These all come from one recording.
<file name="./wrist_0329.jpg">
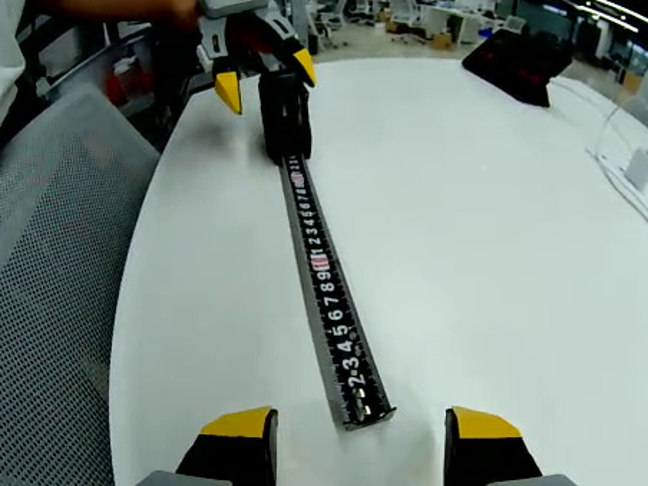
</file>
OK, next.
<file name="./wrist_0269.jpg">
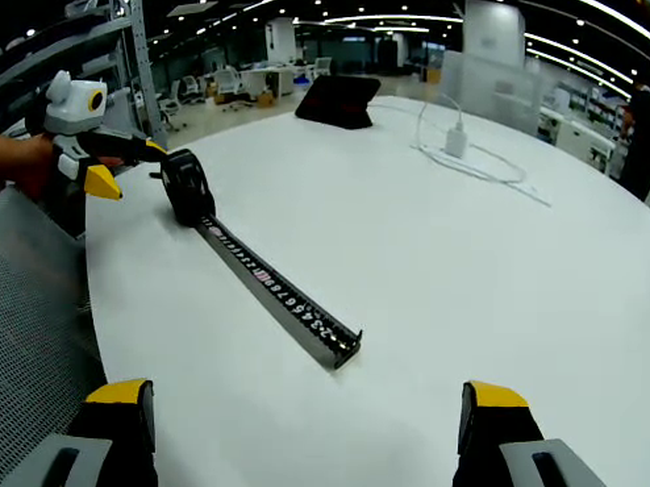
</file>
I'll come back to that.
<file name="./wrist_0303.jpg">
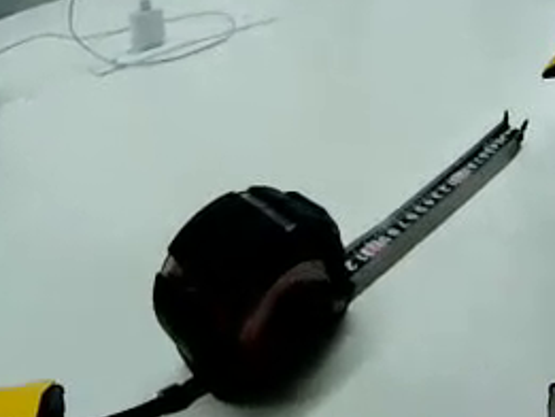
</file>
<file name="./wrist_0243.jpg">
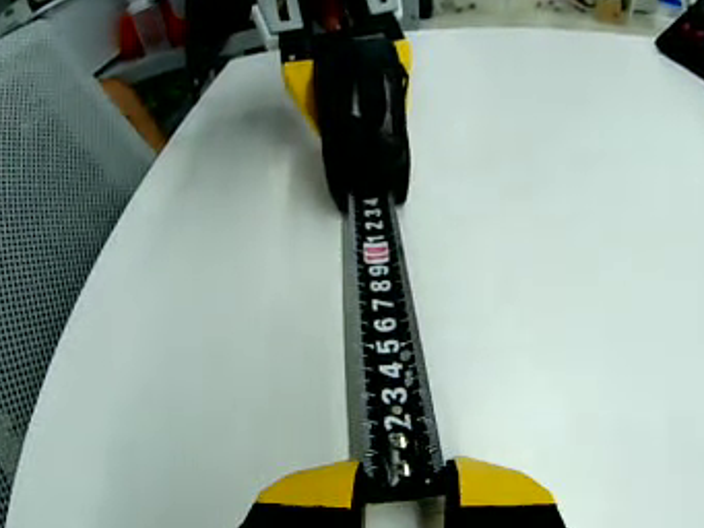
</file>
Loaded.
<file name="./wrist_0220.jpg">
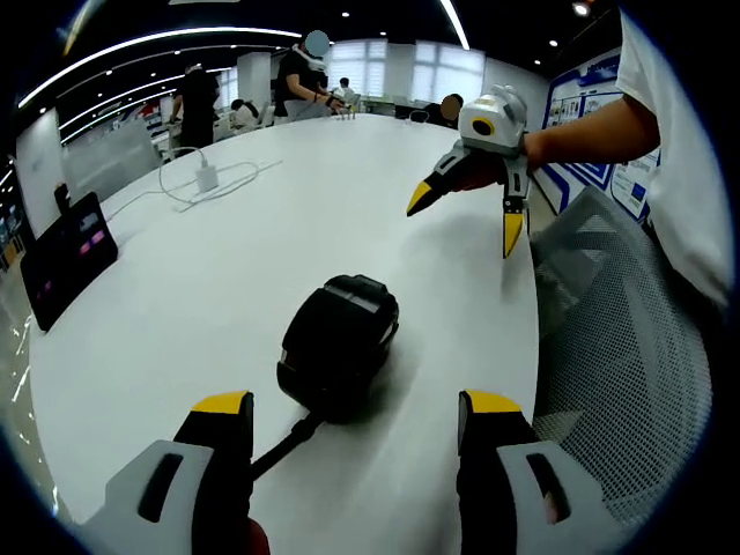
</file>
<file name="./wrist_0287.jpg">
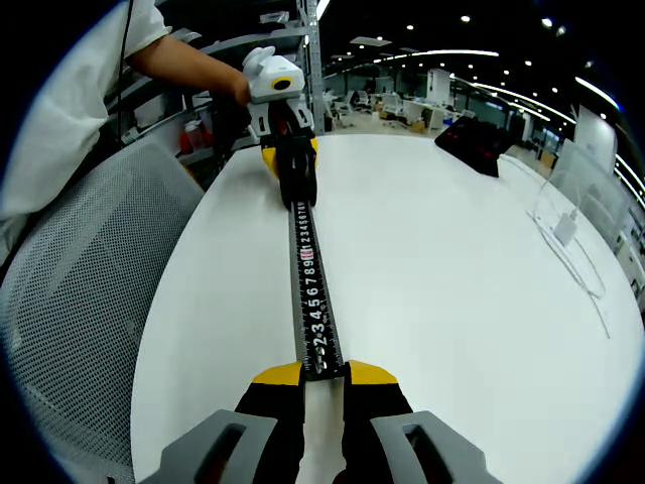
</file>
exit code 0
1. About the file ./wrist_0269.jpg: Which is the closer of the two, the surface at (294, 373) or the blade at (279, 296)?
Going with the surface at (294, 373).
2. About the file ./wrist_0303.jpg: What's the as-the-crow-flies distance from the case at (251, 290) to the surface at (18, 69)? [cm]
Roughly 60.5 centimeters in a straight line.
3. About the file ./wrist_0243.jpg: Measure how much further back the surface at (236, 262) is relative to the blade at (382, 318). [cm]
Depth difference is 5.4 centimeters.
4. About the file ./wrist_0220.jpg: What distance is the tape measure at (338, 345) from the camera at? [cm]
About 11.1 centimeters from the camera.
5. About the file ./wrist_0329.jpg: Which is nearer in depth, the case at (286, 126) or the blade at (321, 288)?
The blade.
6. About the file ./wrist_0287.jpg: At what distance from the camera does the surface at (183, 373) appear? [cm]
Close to 11.9 centimeters.
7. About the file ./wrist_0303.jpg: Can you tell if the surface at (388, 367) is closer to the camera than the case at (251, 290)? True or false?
False
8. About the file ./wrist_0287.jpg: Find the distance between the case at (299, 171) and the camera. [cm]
Estimated at 23.3 centimeters.
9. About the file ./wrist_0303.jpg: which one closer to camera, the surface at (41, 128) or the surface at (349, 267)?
The surface at (349, 267) sits closer.
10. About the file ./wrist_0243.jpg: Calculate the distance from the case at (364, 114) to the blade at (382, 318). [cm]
About 10.0 centimeters.
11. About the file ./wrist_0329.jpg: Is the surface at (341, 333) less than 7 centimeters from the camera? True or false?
False
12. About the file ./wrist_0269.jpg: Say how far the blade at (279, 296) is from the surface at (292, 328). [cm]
Somewhere around 3.0 centimeters.
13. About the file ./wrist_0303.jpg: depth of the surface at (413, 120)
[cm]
40.1 centimeters, roughly.
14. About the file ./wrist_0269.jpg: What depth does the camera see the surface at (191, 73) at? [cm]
The depth is 444.3 centimeters.
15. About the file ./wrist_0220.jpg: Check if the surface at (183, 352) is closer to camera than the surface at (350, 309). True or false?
False
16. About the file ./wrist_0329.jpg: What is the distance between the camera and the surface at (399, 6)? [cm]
Estimated at 335.3 centimeters.
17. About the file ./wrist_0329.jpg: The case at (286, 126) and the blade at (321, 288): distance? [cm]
About 16.8 centimeters, straight-line.
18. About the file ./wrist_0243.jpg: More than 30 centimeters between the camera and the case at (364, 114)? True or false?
False
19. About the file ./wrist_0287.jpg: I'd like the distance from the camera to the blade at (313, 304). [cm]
That's 15.0 centimeters.
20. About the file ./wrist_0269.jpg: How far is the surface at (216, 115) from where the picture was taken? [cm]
Estimated at 360.6 centimeters.
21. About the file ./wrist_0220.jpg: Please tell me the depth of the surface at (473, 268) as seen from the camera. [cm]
Estimated at 28.8 centimeters.
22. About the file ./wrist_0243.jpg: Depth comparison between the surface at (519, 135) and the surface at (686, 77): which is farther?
The surface at (686, 77) is the farther one.
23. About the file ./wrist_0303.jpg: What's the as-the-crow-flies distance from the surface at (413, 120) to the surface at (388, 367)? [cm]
It's about 25.8 centimeters.
